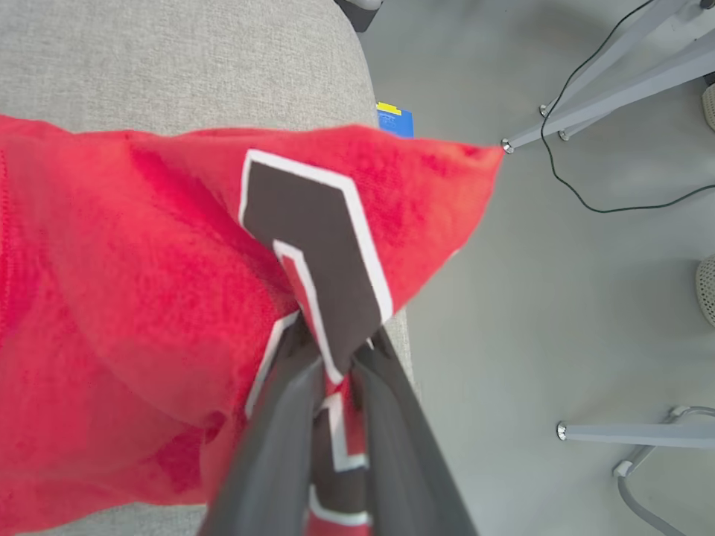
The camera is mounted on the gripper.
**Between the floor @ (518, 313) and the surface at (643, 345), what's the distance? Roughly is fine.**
51 cm

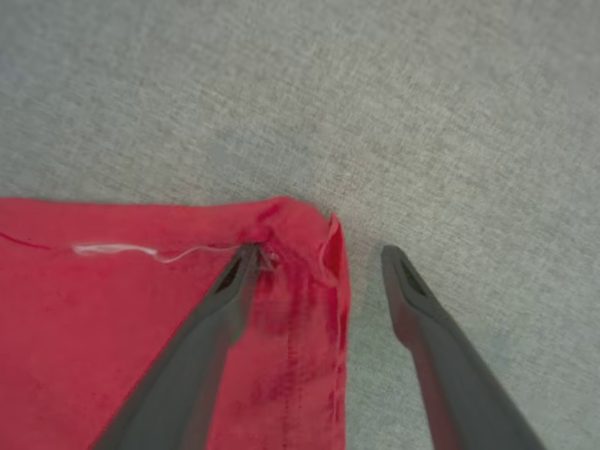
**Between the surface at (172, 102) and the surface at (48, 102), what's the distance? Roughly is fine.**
4 cm

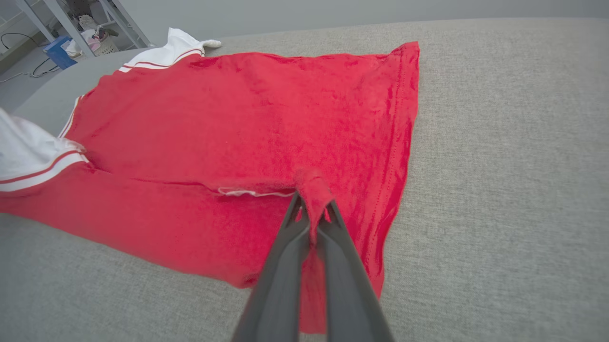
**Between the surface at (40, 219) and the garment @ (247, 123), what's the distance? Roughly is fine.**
23 cm

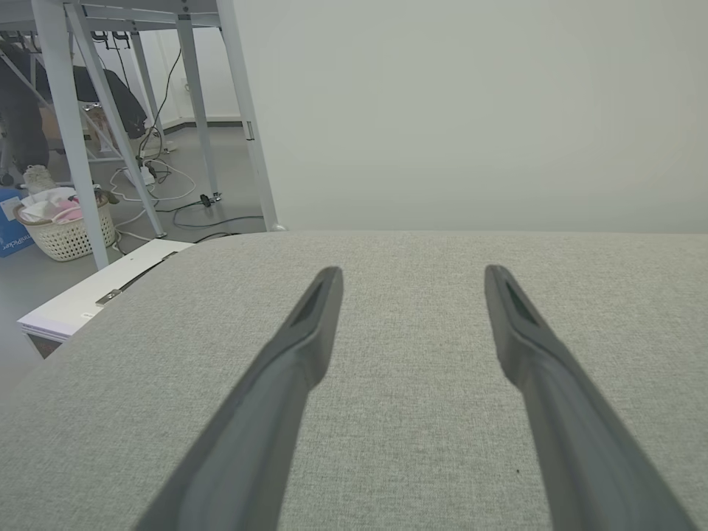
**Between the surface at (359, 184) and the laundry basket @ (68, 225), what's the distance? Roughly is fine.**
106 cm

